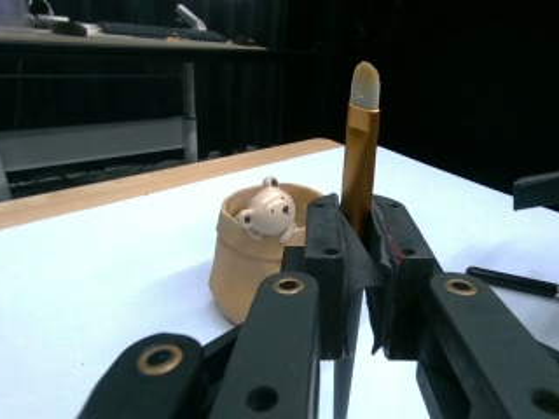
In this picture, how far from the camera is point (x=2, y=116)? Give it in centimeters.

roughly 138.5 centimeters

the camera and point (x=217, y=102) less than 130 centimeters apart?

no

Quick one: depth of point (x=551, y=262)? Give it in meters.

roughly 0.353 meters

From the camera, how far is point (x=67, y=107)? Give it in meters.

roughly 1.502 meters

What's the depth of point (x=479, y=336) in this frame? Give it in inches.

roughly 2.2 inches

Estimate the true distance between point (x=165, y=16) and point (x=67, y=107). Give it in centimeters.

roughly 57.8 centimeters

